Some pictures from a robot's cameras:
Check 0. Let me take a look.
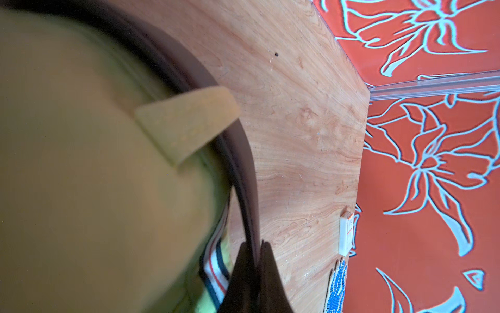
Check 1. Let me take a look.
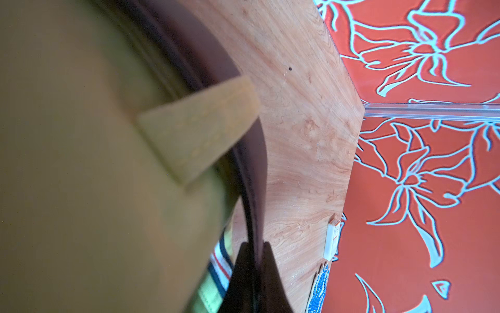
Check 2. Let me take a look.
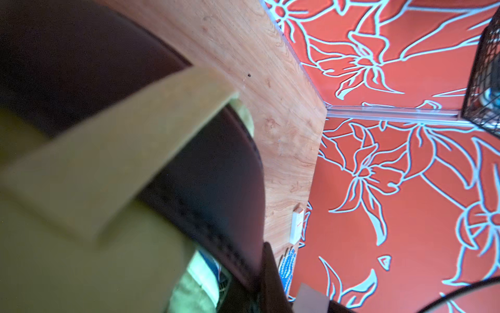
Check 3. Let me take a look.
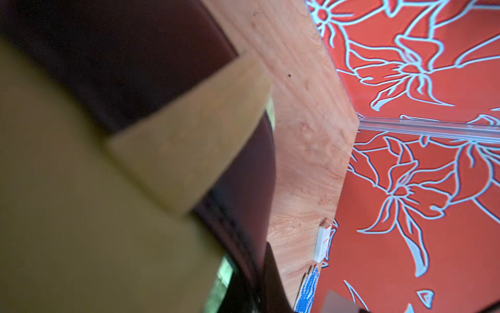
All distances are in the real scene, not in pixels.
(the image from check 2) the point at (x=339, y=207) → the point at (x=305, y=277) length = 28.4 cm
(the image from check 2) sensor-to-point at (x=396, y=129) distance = 58.4 cm
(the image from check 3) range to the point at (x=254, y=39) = 21.2 cm
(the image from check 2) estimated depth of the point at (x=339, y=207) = 64.1 cm
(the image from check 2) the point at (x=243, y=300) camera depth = 6.1 cm
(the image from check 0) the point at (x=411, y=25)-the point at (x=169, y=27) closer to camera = the point at (x=169, y=27)
